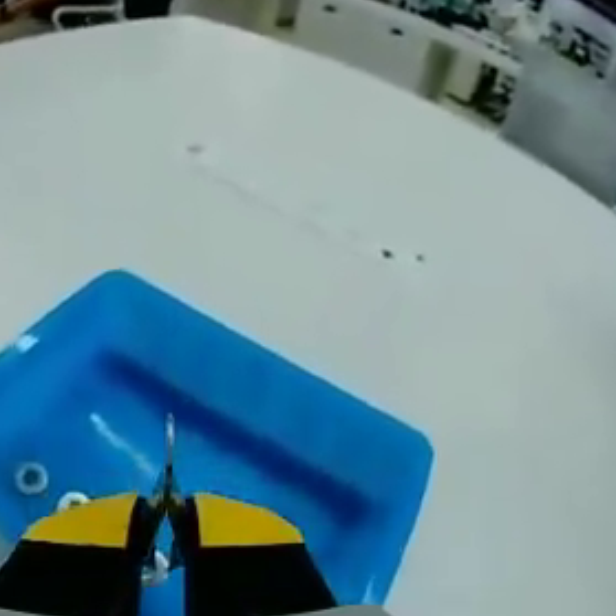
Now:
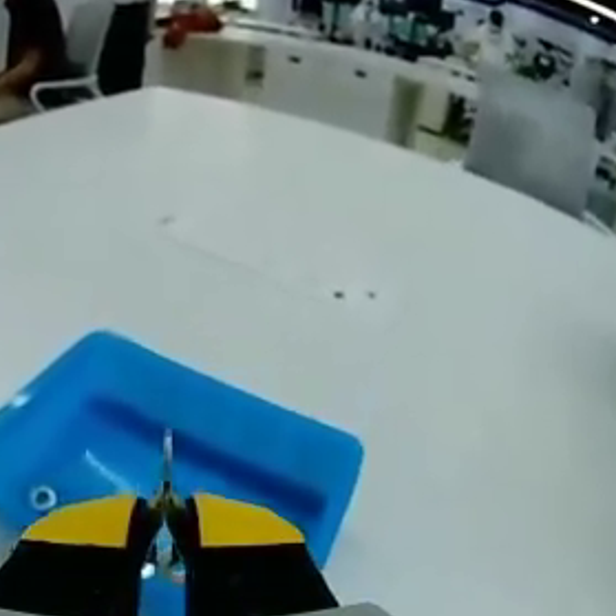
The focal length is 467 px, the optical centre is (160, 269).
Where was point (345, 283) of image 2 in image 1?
[382, 241]
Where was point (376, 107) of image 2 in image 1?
[408, 67]
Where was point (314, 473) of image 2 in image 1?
[362, 468]
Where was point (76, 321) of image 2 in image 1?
[91, 258]
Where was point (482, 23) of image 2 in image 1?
[521, 0]
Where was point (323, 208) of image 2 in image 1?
[364, 159]
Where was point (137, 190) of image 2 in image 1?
[165, 117]
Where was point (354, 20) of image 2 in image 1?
out of view
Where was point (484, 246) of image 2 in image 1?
[526, 224]
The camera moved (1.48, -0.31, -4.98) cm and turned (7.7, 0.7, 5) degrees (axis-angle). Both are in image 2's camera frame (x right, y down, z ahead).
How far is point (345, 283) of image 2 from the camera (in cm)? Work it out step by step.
In image 1: (382, 241)
Lens distortion: too large to triangulate
Depth ≈ 41.0 cm
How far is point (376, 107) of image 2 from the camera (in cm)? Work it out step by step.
In image 1: (408, 67)
Lens distortion: too large to triangulate
Depth ≈ 217.1 cm
